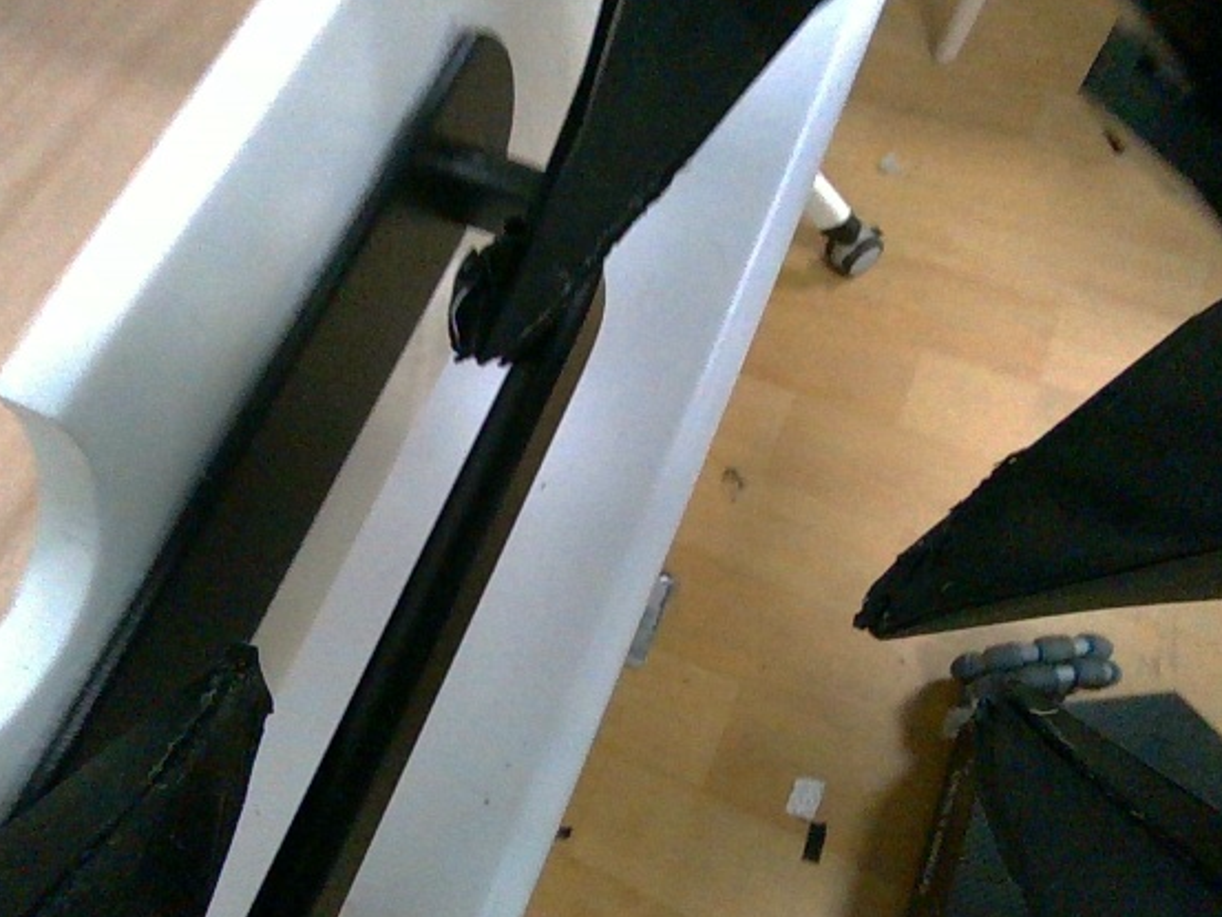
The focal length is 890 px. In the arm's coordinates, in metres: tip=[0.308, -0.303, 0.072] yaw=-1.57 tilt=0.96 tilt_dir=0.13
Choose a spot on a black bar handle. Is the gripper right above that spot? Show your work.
Black bar handle: pixel (425, 644)
Going straight down, the gripper lands at: (665, 858)
Gap right in the picture ≈ -0.021 m
Gap up in the picture ≈ 0.003 m
Picture right, in the arm's axes = (cos(yaw), sin(yaw)) = (cos(-1.57), sin(-1.57)) = (0.001, -1.000)
Picture up, in the arm's axes = (-sin(yaw), cos(yaw)) = (1.000, 0.001)
Move = gap right × picture right + gap up × picture up = -0.021 × (0.001, -1.000) + 0.003 × (1.000, 0.001) = (0.003, 0.021) m
Target = tip + move = (0.308, -0.303) + (0.003, 0.021) = (0.311, -0.282) m
Length of the move = √(0.003² + 0.021²) = 0.021 m
Lined up (within 0.02 m)? 0.021 ≥ 0.02, so no
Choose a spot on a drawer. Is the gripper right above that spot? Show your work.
Drawer: pixel (679, 445)
Going straight down, the gripper lands at: (665, 858)
Gap right in the picture ≈ 0.015 m
Gap up in the picture ≈ 0.106 m
Picture right, in the arm's axes = (cos(yaw), sin(yaw)) = (cos(-1.57), sin(-1.57)) = (0.001, -1.000)
Picture up, in the arm's axes = (-sin(yaw), cos(yaw)) = (1.000, 0.001)
Move = gap right × picture right + gap up × picture up = 0.015 × (0.001, -1.000) + 0.106 × (1.000, 0.001) = (0.106, -0.015) m
Target = tip + move = (0.308, -0.303) + (0.106, -0.015) = (0.414, -0.318) m
Length of the move = √(0.106² + (-0.015)²) = 0.107 m
Lined up (within 0.02 m)? 0.107 ≥ 0.02, so no
